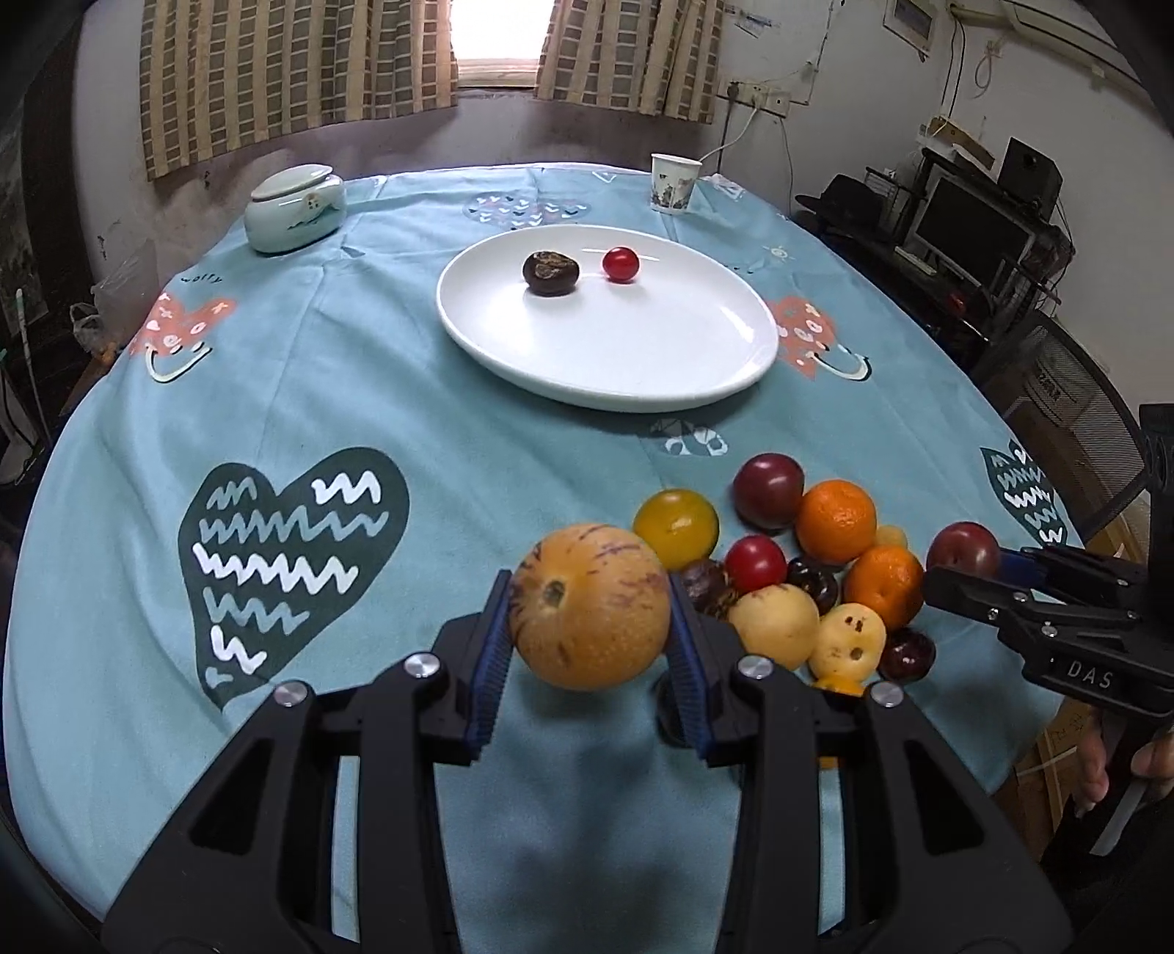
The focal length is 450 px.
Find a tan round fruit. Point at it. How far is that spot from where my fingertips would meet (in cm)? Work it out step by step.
Where the fingertips would meet: pixel (585, 583), depth: about 13.1 cm
Tan round fruit: pixel (588, 597), depth: about 9.5 cm
Forward = object depth - fingertip depth = 9.5 - 13.1 = -3.6 cm
Right of the fingertips: about 0.1 cm
Down from the fingertips: about -0.6 cm
Distance = sqrt(forward^2 + right^2 + down^2) = sqrt((-3.6)^2 + 0.1^2 + (-0.6)^2) = 3.7 cm
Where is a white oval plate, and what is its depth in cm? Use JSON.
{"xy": [682, 336], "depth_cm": 33.2}
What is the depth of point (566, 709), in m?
0.16
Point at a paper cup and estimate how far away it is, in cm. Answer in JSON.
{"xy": [674, 173], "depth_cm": 51.0}
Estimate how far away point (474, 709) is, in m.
0.07
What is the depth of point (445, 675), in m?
0.07
